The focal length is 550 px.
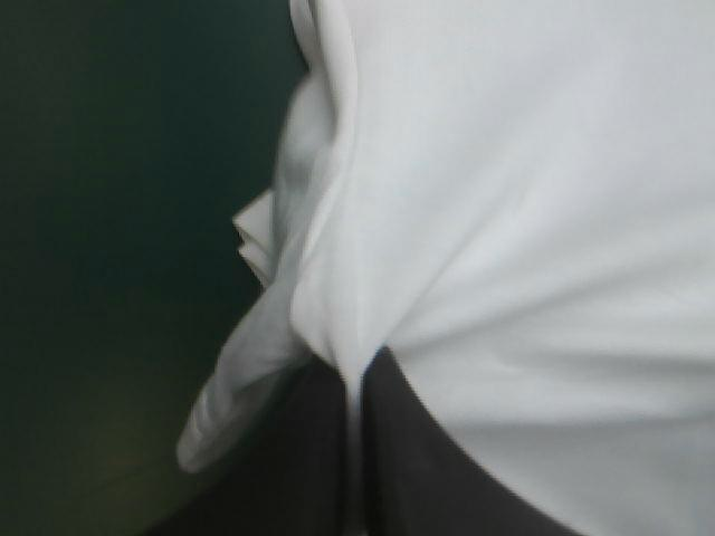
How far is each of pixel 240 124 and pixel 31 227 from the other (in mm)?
102

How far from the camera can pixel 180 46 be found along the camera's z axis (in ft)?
0.820

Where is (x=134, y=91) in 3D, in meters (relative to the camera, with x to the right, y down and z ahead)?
(-0.097, -0.067, 0.249)

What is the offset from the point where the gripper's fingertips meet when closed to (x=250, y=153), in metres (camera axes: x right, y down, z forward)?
(-0.047, -0.071, 0.128)

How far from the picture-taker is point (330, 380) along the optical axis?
0.099m

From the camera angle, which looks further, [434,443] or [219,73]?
[219,73]

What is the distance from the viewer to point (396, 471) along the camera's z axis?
0.236 ft

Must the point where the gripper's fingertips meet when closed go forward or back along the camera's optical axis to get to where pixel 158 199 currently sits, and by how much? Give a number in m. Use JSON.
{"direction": "forward", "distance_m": 0.126}

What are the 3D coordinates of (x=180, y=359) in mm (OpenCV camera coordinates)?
(-76, 52, 245)

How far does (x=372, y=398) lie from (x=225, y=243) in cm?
16.5

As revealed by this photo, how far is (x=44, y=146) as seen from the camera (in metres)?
0.247

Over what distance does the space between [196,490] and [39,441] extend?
0.071 metres

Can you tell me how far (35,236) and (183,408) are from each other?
10.1cm

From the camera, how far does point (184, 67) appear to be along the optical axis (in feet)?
0.814

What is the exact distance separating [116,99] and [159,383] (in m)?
0.128

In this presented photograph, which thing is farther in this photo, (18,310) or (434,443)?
(18,310)

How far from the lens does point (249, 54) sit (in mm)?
249

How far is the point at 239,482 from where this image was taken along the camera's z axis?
69 millimetres

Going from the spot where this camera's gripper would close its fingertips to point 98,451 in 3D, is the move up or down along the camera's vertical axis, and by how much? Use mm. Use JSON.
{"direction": "down", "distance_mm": 61}

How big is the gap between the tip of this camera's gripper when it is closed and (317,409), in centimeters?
3.2

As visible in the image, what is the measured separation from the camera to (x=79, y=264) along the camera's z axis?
0.808 ft

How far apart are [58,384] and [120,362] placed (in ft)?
0.091

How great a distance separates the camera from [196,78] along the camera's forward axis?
24.9cm

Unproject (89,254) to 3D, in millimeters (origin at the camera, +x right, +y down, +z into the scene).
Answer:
(-116, 6, 246)

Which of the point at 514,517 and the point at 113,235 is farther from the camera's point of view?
the point at 113,235
